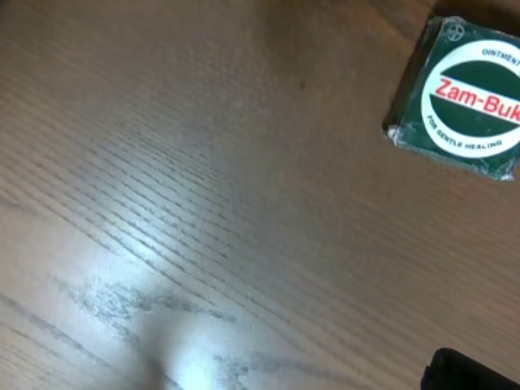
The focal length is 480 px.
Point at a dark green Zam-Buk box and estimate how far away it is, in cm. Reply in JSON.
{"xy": [471, 108], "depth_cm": 23.0}
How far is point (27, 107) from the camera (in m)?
0.29
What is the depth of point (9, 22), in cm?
27.5
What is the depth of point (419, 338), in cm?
29.0
